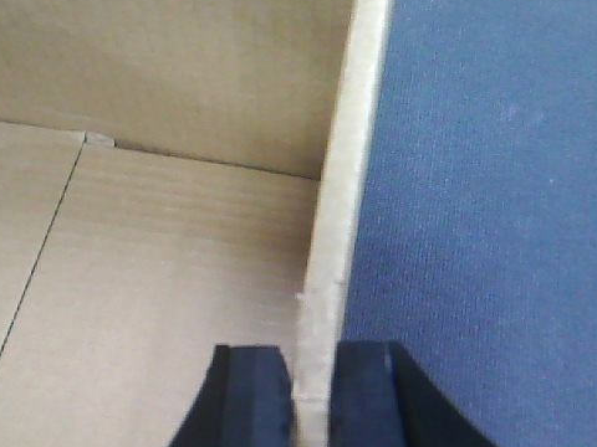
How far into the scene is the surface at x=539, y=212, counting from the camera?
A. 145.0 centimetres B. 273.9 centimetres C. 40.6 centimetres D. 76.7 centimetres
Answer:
C
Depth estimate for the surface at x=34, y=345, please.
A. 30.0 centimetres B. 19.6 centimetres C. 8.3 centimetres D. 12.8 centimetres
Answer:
A
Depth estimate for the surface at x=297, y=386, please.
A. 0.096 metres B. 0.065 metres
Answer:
A
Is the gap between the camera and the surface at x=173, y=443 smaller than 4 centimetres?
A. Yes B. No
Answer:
B
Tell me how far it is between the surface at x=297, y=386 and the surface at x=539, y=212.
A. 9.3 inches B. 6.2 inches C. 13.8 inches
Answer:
C
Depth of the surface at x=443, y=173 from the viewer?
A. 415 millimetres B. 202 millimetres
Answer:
A
